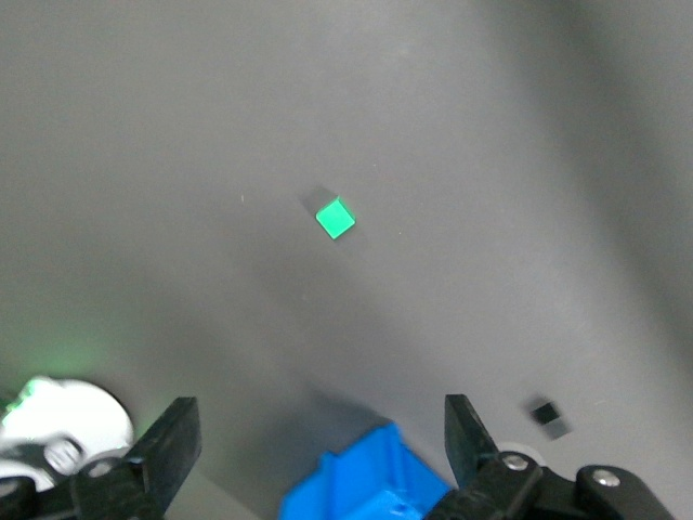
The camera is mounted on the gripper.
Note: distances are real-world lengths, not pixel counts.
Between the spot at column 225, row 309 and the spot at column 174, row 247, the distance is 11.1 centimetres.
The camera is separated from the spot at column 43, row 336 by 62.3 centimetres.
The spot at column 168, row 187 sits 54.7 centimetres from the camera.
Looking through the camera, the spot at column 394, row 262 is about 57.4 centimetres away.
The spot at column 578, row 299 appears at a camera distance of 58.5 centimetres.
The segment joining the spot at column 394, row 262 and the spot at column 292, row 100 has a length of 24.5 centimetres.
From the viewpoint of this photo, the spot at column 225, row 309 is 60.3 centimetres away.
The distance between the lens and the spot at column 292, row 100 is 50.8 centimetres.
